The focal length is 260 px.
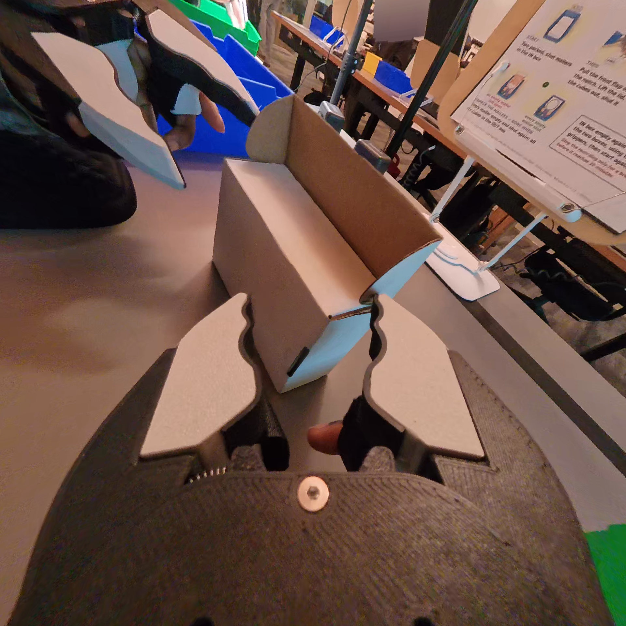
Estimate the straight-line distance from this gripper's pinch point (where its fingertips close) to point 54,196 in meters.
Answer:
0.248

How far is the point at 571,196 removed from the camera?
33.1 centimetres

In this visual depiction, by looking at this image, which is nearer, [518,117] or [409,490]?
[409,490]

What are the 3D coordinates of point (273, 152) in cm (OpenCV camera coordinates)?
(-3.1, -12.4, 20.4)

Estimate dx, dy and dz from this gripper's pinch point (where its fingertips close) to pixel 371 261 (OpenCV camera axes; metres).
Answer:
(0.037, -0.024, 0.020)

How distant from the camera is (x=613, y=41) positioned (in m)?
0.304

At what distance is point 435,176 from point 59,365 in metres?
2.624

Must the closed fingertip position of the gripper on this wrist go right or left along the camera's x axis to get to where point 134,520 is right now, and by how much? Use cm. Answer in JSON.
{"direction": "left", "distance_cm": 3.3}

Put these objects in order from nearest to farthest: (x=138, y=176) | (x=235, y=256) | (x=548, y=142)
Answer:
(x=235, y=256) < (x=138, y=176) < (x=548, y=142)

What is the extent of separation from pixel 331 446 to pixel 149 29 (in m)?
0.301

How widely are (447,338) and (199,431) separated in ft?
1.137

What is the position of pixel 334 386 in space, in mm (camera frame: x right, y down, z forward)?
(19, 66, 236)

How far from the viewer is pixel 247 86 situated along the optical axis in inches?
13.48

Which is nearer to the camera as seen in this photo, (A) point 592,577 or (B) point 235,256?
(A) point 592,577

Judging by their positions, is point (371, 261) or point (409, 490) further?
point (371, 261)

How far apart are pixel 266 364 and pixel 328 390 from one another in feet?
0.198

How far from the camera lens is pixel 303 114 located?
0.180 m

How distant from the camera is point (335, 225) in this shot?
184mm

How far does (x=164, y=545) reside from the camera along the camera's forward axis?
0.142ft

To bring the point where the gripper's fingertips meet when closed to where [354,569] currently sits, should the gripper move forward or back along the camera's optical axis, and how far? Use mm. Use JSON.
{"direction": "back", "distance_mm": 104}

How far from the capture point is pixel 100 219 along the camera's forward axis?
0.782 ft

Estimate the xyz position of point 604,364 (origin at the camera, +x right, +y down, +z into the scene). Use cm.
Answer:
(242.3, 42.7, 218.4)

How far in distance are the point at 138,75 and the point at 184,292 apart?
6.27 inches

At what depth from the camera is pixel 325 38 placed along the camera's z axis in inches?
88.34

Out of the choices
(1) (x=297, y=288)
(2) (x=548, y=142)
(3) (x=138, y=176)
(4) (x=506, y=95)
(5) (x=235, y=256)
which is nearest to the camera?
(1) (x=297, y=288)

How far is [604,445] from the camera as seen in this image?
33.3cm

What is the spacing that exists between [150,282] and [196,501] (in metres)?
0.224
